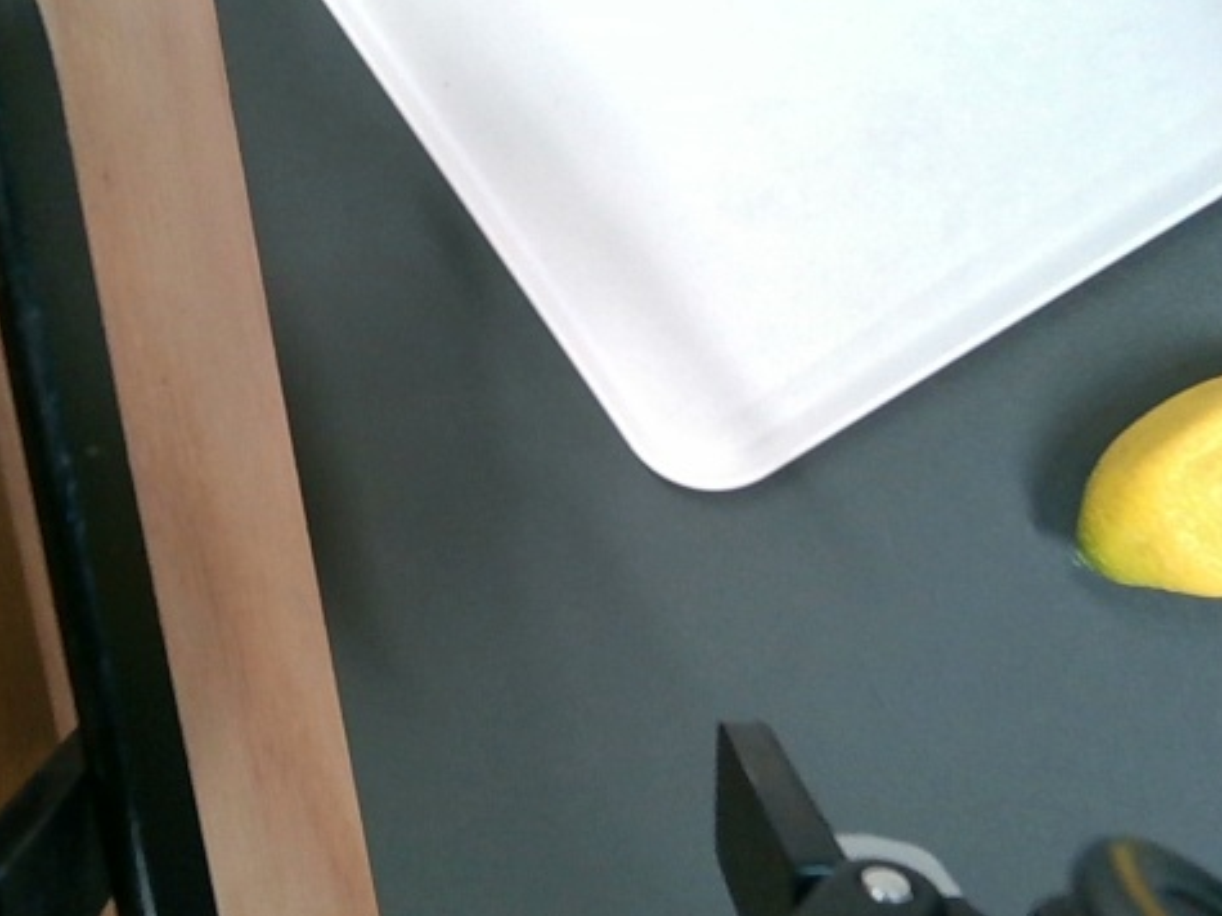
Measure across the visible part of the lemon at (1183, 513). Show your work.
Real size ≈ 5.7 cm
Edges: (1183, 392), (1183, 590)
Size in pixels = 590 - 392 = 198 px
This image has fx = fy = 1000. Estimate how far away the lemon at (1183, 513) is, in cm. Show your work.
Depth = focal length · real size / size in pixels = 1000 · 5.7 / 198 = 28.8 cm
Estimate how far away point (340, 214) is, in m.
0.400
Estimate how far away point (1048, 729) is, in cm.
33.4
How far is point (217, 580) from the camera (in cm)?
18.9
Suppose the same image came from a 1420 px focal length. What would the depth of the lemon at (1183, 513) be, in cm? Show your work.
Depth = focal length · real size / size in pixels = 1420 · 5.7 / 198 = 40.9 cm
